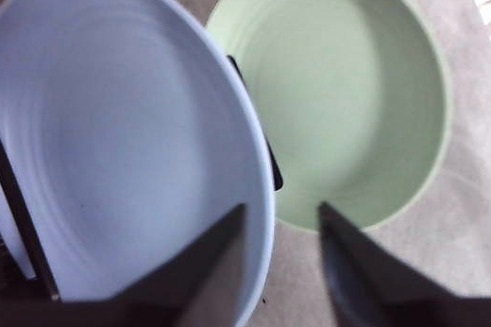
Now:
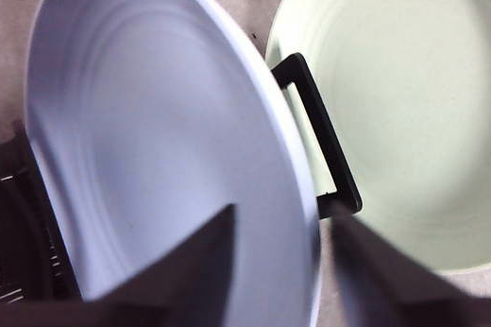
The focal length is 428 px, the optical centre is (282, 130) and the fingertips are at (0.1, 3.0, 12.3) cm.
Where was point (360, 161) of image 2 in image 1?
[278, 147]
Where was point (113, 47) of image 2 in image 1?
[79, 45]
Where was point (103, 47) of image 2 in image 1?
[69, 44]
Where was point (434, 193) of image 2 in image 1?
[338, 172]
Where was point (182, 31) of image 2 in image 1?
[153, 37]
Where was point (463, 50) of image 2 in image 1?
[360, 61]
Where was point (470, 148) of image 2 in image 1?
[365, 136]
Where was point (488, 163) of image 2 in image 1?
[378, 147]
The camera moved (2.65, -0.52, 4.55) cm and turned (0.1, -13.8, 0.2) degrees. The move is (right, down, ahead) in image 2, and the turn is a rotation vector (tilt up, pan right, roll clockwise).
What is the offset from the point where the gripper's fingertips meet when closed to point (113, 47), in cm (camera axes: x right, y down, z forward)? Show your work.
Same point in image 1: (79, 45)
Lens distortion: small
Corrected for the turn = (79, 45) rotated by (-0.1, 13.8, -0.2) degrees = (194, 53)
Shift in x = 194 - 113 = 81 px
Pixels from centre = 194 - 282 = -88 px
Depth = (focal length * move right - pixels from centre * move ahead) / shift = (428 * 2.65 - (-88) * 4.55) / 81 = (1134.2 - (-400.4)) / 81 = 1534.6 / 81 = 18.9 cm
Right of the camera = (x - centre x) * depth / focal length = (113 - 282) * 18.9 / 428 = -7.5 cm
Down from the camera = (y - centre y) * depth / focal length = (47 - 130) * 18.9 / 428 = -3.7 cm
Offset = (right, down, depth) - fingertips = (-7.5, -3.7, 18.9) - (0.1, 3.0, 12.3) = (-7.6, -6.7, 6.6) cm
Would the fingertips close on that exact spot? no
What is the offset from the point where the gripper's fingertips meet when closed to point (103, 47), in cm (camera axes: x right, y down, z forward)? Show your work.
Same point in image 1: (69, 44)
Lens distortion: small
Corrected for the turn = (69, 44) rotated by (-0.1, 13.8, -0.2) degrees = (186, 52)
Shift in x = 186 - 103 = 83 px
Pixels from centre = 186 - 282 = -96 px
Depth = (focal length * move right - pixels from centre * move ahead) / shift = (428 * 2.65 - (-96) * 4.55) / 83 = (1134.2 - (-436.8)) / 83 = 1571 / 83 = 18.9 cm
Right of the camera = (x - centre x) * depth / focal length = (103 - 282) * 18.9 / 428 = -7.9 cm
Down from the camera = (y - centre y) * depth / focal length = (47 - 130) * 18.9 / 428 = -3.7 cm
Offset = (right, down, depth) - fingertips = (-7.9, -3.7, 18.9) - (0.1, 3.0, 12.3) = (-8.0, -6.7, 6.6) cm
Would the fingertips close on that exact spot? no
